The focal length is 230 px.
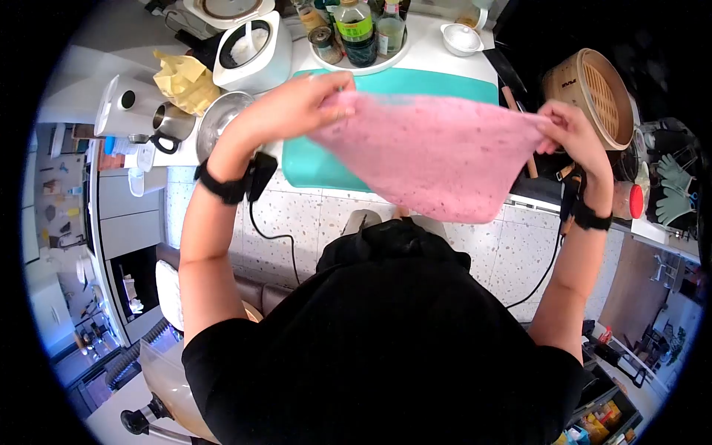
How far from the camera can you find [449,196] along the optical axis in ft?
1.462

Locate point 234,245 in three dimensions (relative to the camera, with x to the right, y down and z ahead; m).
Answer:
(-1.058, 0.184, 1.561)

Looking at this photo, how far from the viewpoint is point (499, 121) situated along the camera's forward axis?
0.871 ft

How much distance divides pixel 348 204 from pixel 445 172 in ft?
3.459

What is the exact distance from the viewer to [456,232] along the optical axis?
1383 millimetres

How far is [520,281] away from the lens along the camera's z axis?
143.4 cm

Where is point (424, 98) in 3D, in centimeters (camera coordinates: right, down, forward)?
(7.4, -16.5, 26.7)

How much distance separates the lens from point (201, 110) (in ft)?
1.763

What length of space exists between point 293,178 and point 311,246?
0.930 metres

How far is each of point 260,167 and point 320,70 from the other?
488 millimetres

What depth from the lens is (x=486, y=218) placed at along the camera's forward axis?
0.424m

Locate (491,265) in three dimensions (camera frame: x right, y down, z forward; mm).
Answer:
(863, 307, 1424)

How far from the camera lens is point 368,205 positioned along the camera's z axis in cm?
141.0

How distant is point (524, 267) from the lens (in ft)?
4.688

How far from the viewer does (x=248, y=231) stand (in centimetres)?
153.3

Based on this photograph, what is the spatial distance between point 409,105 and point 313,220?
126.1cm

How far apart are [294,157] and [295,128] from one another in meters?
0.423
